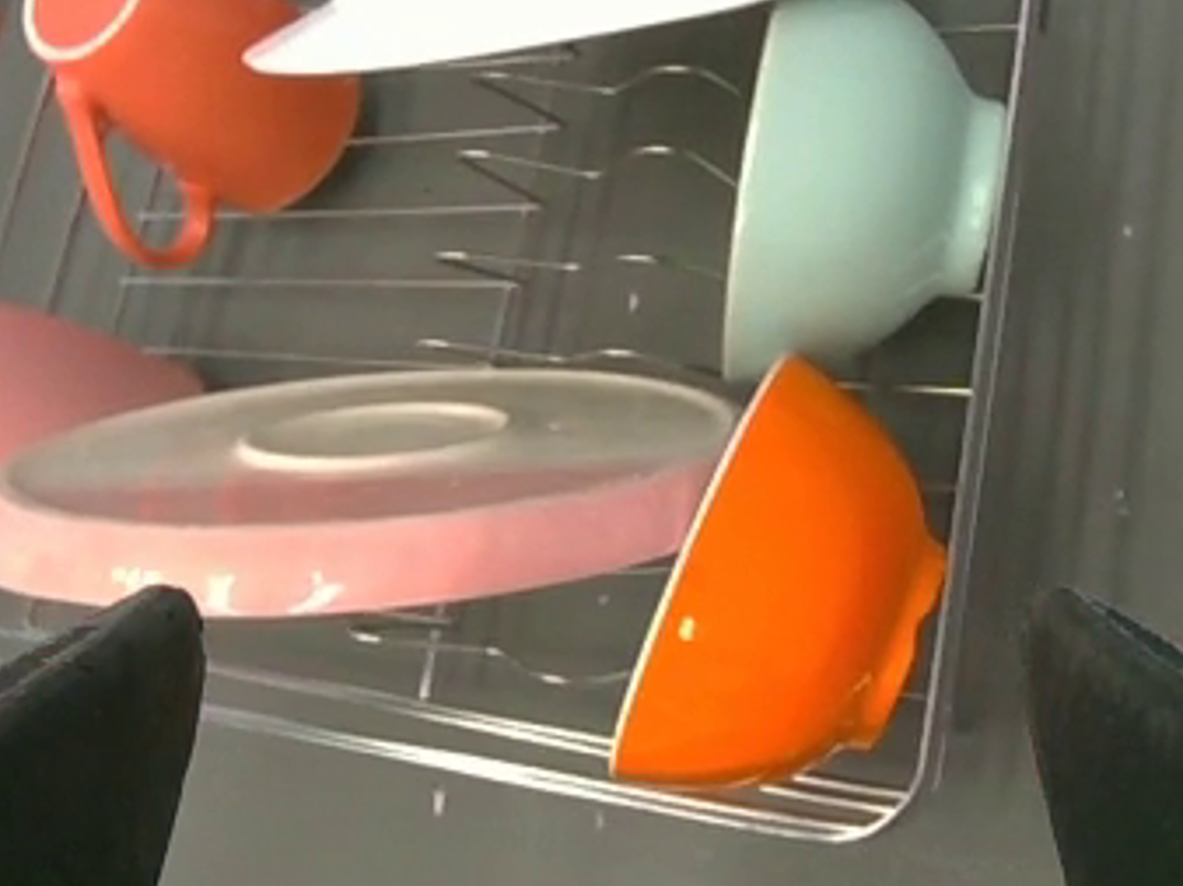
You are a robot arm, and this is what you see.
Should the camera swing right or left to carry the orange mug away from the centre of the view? Right
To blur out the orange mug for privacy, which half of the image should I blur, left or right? Left
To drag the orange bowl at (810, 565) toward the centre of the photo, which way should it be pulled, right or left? Left
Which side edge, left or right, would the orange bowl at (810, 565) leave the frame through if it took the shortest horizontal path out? Right
